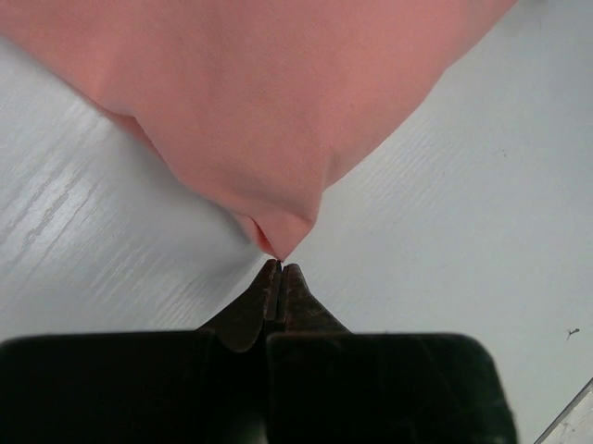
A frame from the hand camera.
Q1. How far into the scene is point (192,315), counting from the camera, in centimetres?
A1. 16.4 cm, roughly.

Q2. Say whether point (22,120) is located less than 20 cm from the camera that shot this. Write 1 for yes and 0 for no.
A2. 1

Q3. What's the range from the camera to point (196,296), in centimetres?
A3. Maybe 16.2 cm.

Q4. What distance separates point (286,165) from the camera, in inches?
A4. The depth is 4.8 in.

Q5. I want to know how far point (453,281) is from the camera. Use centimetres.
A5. Roughly 21.6 cm from the viewpoint.

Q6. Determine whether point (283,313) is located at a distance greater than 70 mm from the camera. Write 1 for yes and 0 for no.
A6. 1

